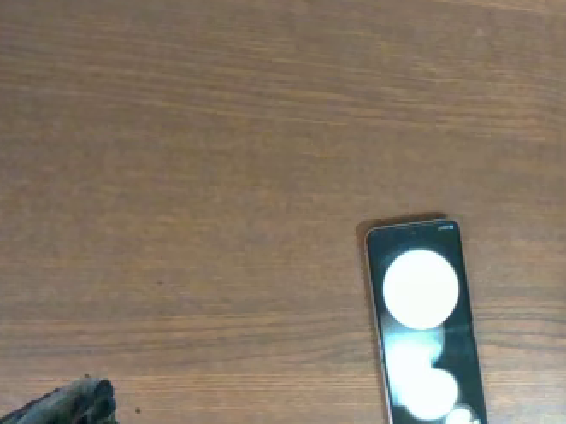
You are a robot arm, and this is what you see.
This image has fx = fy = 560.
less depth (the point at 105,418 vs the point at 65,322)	The point at 105,418
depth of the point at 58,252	38.5 cm
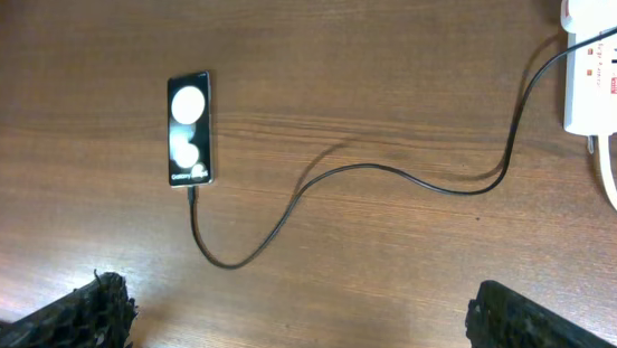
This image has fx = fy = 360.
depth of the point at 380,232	43.8 cm
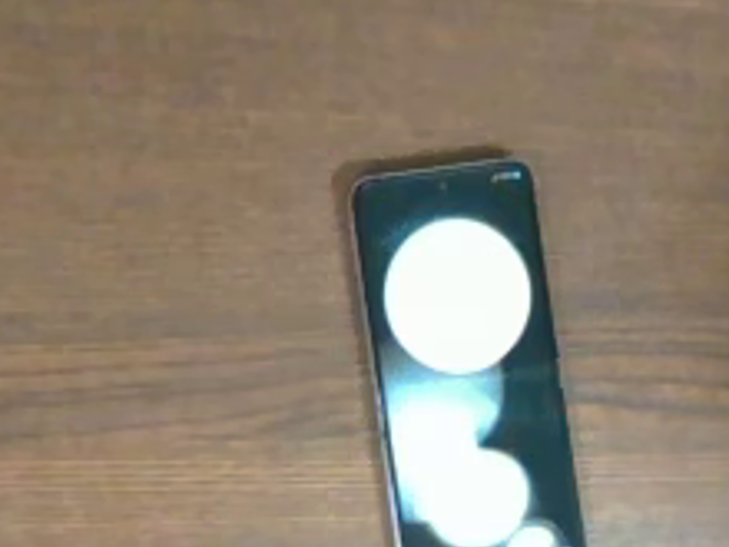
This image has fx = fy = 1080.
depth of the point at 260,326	39.3 cm
